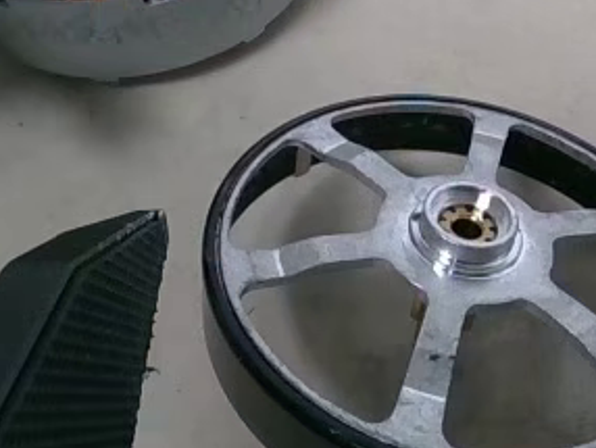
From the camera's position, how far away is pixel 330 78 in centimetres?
17.8

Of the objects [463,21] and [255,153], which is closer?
[255,153]

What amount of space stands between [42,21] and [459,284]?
0.336 ft

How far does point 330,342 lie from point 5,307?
0.081 metres

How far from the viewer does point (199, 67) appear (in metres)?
0.183

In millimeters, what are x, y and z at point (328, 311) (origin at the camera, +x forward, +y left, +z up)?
(150, -6, -16)

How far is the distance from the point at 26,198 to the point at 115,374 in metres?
0.094

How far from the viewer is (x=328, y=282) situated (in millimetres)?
153

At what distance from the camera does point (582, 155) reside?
15.0cm

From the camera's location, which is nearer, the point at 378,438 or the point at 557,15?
the point at 378,438

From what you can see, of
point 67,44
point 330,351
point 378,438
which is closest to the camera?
point 378,438

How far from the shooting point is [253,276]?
13.0 centimetres

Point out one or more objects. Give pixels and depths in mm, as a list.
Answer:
- spoked rotor (469, 221): 135 mm

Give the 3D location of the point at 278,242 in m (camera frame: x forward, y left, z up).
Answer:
(0.158, 0.004, -0.003)

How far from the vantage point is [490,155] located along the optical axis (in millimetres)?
149

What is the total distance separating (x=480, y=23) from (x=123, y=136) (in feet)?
0.274

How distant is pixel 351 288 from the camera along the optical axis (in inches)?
5.99

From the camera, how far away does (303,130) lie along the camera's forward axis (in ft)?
0.492
